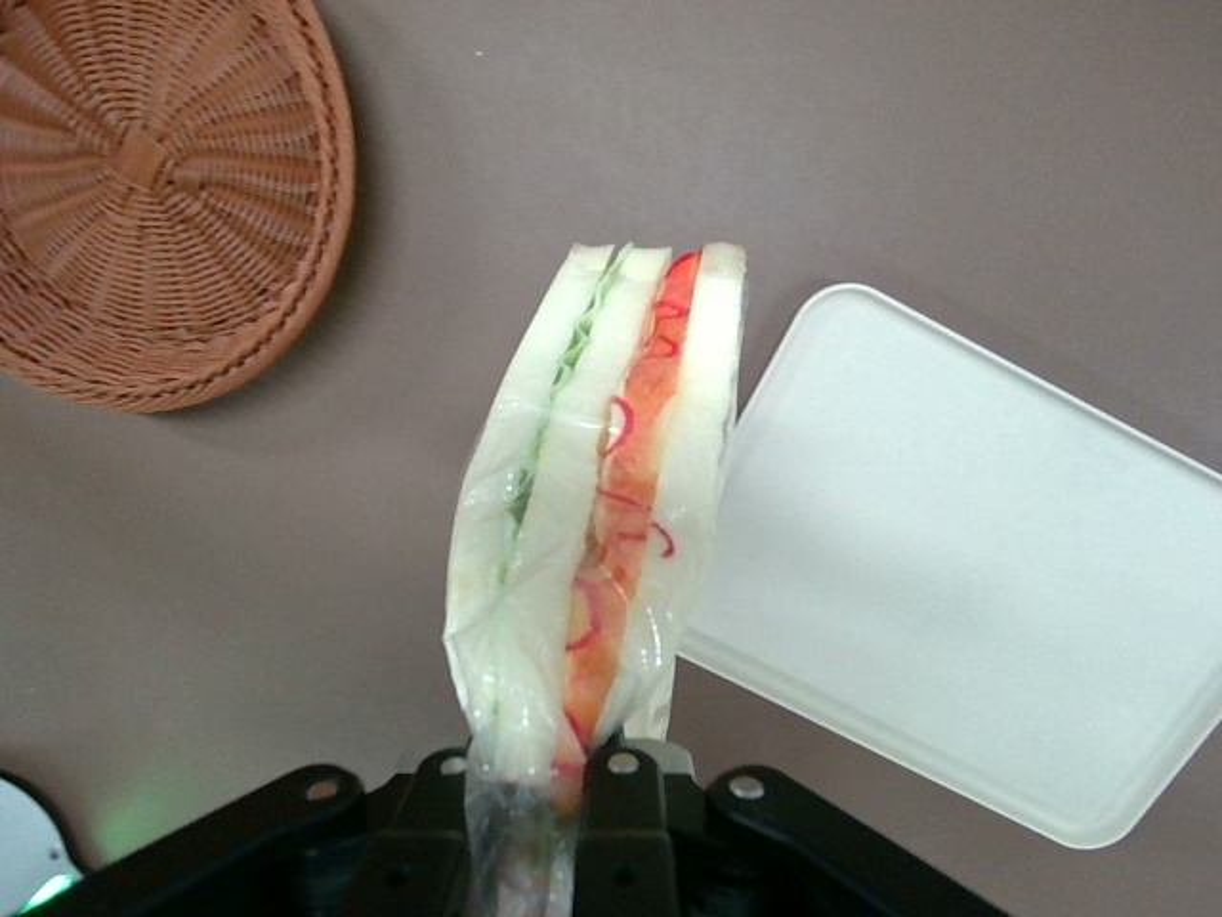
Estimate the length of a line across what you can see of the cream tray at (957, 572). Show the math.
Actual size ≈ 26.9 cm
Edges: (886, 757), (1068, 395)
Size in the image = √((1068 − 886)² + (757 − 395)²) = 405 px
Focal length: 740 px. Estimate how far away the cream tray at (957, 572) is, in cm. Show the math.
Distance from the camera = focal length × actual size ÷ size in the image = 740 × 26.9 ÷ 405 = 49.2 cm
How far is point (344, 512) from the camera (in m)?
0.505
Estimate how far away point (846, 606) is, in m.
0.491
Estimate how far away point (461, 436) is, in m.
0.487
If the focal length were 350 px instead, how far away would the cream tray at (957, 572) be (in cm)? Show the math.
Distance from the camera = focal length × actual size ÷ size in the image = 350 × 26.9 ÷ 405 = 23.2 cm
